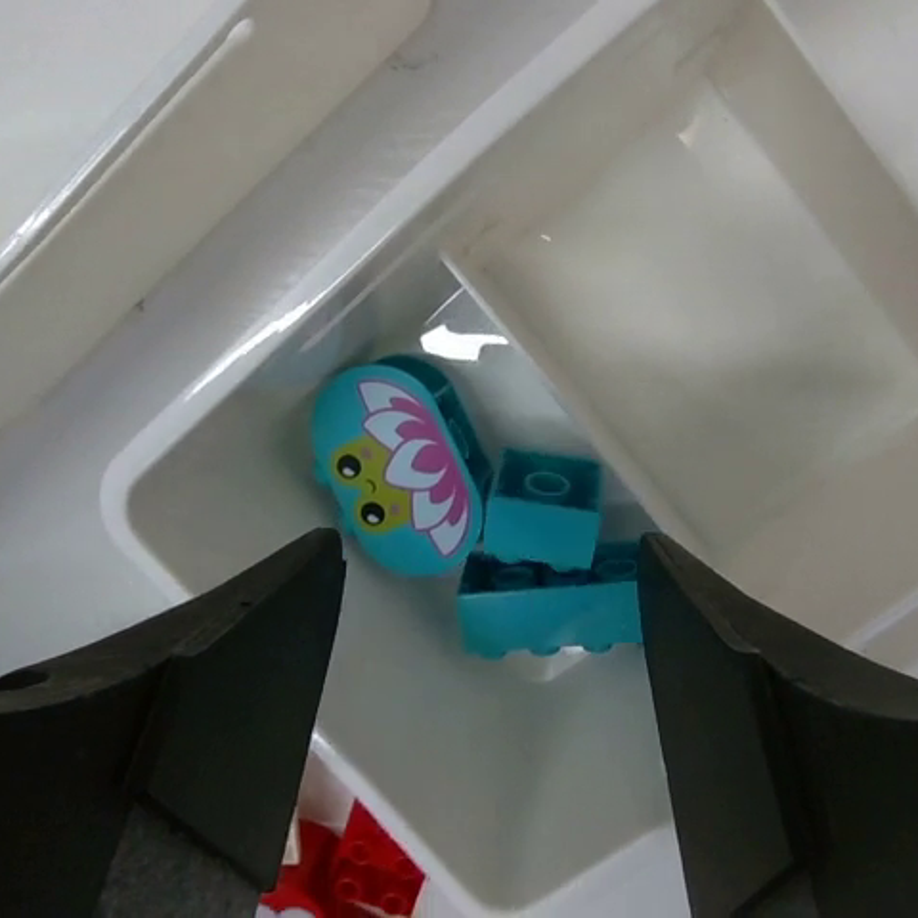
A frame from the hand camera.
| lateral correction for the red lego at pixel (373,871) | left |
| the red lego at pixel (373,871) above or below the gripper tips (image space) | below |
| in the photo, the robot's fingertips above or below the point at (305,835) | above |
